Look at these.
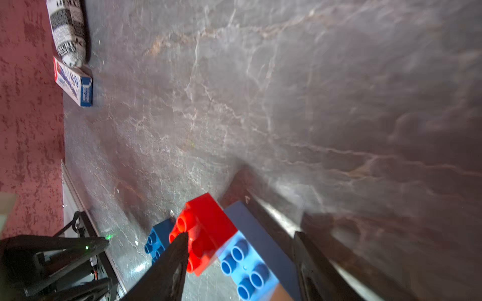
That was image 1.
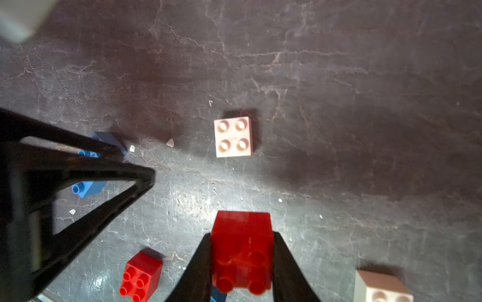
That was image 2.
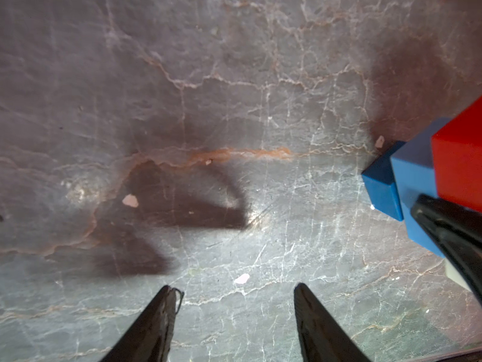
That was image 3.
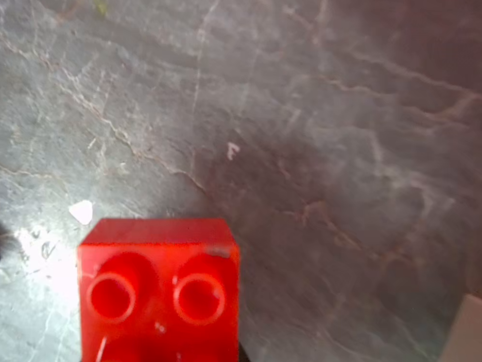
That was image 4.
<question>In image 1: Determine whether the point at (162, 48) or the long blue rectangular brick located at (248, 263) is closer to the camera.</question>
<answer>the long blue rectangular brick located at (248, 263)</answer>
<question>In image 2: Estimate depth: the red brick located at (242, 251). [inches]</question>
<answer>around 3.3 inches</answer>
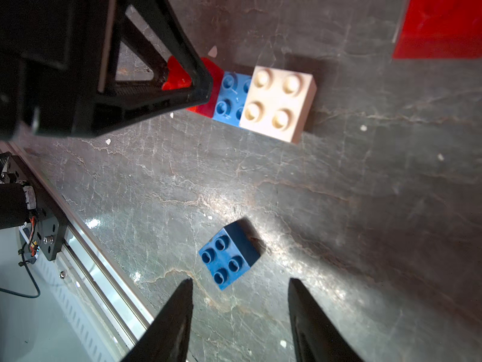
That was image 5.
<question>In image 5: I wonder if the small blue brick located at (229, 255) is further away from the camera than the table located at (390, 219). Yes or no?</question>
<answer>yes</answer>
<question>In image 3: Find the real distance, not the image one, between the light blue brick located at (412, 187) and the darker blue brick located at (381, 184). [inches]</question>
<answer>around 0.7 inches</answer>
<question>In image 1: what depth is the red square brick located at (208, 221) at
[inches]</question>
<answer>around 4.2 inches</answer>
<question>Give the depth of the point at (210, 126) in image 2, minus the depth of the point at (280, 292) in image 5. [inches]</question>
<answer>1.0 inches</answer>
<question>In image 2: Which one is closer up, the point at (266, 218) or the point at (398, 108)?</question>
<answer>the point at (266, 218)</answer>
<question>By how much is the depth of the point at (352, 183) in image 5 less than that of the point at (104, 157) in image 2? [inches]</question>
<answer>1.0 inches</answer>
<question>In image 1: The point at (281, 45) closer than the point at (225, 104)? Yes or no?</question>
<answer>yes</answer>
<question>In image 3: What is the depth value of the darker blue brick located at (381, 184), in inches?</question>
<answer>around 4.7 inches</answer>
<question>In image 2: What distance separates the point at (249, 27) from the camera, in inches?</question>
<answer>around 6.4 inches</answer>
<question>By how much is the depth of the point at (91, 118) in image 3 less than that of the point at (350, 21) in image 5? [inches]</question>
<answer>1.9 inches</answer>
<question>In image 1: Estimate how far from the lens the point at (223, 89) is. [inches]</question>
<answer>around 4.9 inches</answer>
